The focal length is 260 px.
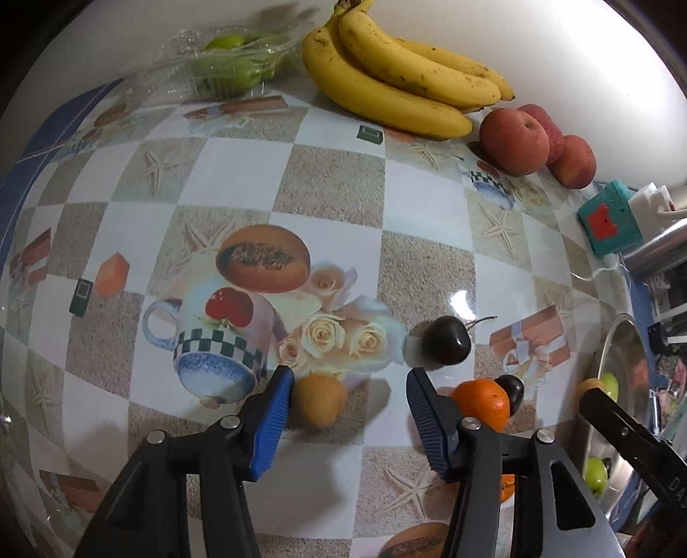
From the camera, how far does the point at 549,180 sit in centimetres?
23.8

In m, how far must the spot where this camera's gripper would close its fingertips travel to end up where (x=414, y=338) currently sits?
0.04

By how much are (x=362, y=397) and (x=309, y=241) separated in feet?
0.30

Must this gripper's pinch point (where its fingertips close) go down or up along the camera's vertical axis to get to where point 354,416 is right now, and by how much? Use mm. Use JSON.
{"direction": "down", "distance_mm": 24}

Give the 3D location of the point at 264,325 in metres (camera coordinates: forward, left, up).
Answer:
(0.131, 0.043, -0.012)

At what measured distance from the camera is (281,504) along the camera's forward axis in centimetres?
10.6

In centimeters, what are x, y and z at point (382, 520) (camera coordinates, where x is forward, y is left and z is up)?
(11.2, -2.0, -12.5)

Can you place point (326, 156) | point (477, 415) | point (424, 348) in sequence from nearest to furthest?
point (477, 415)
point (424, 348)
point (326, 156)

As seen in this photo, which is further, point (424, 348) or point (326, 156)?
point (326, 156)

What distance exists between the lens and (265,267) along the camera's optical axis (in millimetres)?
138

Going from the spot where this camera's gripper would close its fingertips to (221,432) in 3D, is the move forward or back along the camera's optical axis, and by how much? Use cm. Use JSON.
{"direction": "back", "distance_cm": 6.3}

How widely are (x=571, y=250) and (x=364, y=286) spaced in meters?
0.24

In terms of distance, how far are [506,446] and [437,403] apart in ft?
0.10

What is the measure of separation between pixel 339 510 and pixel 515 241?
0.746ft

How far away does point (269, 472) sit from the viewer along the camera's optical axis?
111mm

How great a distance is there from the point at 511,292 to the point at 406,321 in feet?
0.30

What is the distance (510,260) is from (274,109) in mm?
229

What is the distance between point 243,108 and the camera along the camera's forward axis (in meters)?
0.17

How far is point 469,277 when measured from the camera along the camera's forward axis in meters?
0.16

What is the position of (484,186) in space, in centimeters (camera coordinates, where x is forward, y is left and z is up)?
(19.0, -11.8, 10.0)

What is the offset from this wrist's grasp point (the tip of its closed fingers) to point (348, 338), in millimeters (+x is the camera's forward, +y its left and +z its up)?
(7, 0, 16)

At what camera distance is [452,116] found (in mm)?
174

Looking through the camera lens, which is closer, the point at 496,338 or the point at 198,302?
the point at 198,302

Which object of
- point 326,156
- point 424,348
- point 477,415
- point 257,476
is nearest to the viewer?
point 257,476

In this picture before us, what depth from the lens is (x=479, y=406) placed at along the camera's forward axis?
0.360 feet

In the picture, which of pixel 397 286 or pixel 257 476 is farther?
pixel 397 286

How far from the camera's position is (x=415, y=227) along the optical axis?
16.1 cm
